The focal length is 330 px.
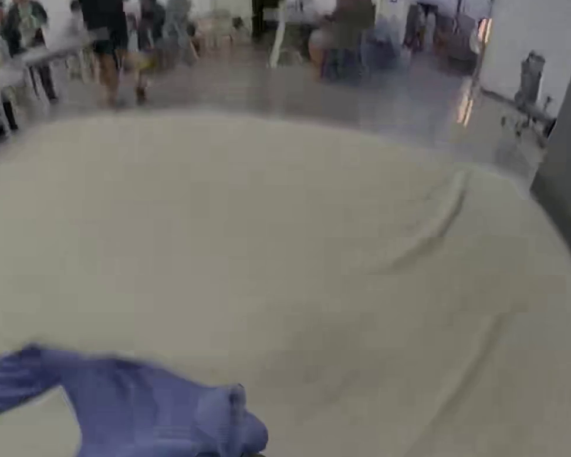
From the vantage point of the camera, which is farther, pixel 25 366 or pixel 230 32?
pixel 230 32

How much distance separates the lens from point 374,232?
24.47 inches

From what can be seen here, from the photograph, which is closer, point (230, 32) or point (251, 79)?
point (251, 79)

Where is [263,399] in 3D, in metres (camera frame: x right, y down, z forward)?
(-0.021, 0.194, 0.348)

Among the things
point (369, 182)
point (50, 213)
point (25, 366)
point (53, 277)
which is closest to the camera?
point (25, 366)

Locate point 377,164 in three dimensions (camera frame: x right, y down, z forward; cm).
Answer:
(24.2, -17.6, 87.4)

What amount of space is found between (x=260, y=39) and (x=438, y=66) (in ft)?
11.795

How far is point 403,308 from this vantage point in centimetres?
48.1

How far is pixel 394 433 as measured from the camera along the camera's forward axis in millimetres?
325

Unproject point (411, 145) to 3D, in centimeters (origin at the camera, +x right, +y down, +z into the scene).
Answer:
(40.1, -27.7, 102.8)

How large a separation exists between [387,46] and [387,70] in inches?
15.69

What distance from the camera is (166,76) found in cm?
401.3

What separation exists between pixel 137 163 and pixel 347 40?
11.297ft

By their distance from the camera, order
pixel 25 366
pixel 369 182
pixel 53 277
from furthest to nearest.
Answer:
pixel 369 182
pixel 53 277
pixel 25 366

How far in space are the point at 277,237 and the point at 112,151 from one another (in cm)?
60.2

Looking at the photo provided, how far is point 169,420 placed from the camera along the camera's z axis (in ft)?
0.967

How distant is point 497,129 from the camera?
3.692 m

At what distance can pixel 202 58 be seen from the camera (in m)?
4.984

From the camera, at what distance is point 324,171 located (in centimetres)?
80.4

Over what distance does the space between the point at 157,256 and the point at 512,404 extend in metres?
0.594

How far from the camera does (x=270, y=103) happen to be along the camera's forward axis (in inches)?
118.64

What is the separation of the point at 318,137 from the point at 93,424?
2.975ft

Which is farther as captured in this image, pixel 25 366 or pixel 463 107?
pixel 463 107
